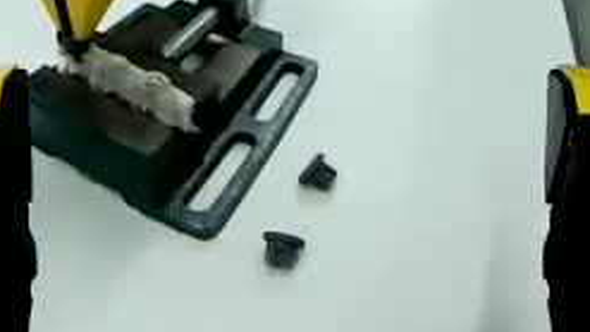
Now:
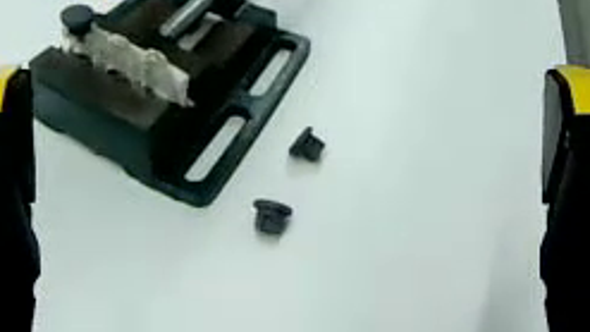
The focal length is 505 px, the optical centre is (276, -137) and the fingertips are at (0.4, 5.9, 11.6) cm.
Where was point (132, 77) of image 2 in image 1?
[133, 100]
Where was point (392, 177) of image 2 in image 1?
[405, 205]
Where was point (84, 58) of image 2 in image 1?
[81, 79]
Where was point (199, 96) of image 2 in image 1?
[204, 122]
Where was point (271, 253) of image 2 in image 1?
[281, 285]
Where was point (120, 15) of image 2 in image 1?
[119, 34]
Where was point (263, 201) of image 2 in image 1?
[274, 233]
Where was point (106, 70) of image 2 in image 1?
[104, 92]
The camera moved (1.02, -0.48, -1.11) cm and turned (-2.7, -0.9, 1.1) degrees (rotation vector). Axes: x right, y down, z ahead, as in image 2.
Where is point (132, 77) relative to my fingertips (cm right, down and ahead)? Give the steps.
Same point in image 1: (133, 100)
Lens distortion: too large to triangulate
Depth ≈ 22.9 cm
Right of the camera ≈ -7.2 cm
Down from the camera ≈ 10.8 cm
Offset = (right, down, depth) - fingertips = (-7.2, 10.8, 22.9) - (0.4, 5.9, 11.6) = (-7.6, 4.9, 11.3) cm
Would closing now pinch that exact spot? no
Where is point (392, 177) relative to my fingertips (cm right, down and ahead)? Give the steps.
Same point in image 1: (405, 205)
Lens distortion: too large to triangulate
Depth ≈ 22.5 cm
Right of the camera ≈ 6.2 cm
Down from the camera ≈ 16.7 cm
Offset = (right, down, depth) - fingertips = (6.2, 16.7, 22.5) - (0.4, 5.9, 11.6) = (5.8, 10.8, 10.9) cm
Would closing now pinch that exact spot? no
